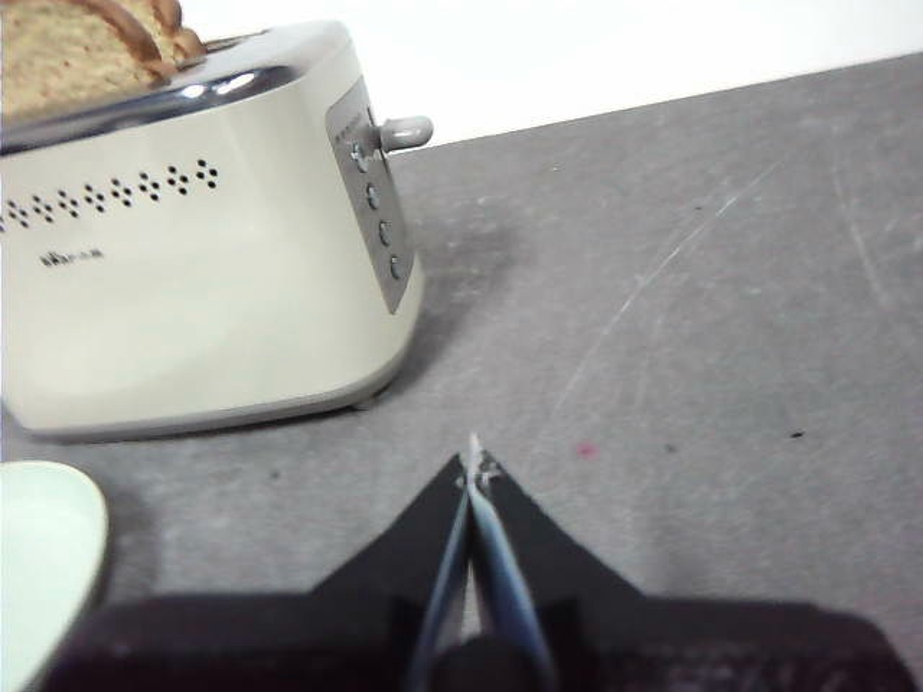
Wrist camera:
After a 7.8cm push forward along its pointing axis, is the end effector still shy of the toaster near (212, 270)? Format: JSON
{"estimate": true}

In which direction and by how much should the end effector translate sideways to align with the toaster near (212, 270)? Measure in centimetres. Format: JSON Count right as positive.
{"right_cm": -12.0}

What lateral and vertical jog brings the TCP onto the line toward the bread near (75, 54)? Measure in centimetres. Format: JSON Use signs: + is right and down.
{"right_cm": -17.5, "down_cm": -8.8}

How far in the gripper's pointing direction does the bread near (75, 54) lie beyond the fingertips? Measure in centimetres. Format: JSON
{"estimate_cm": 20.0}

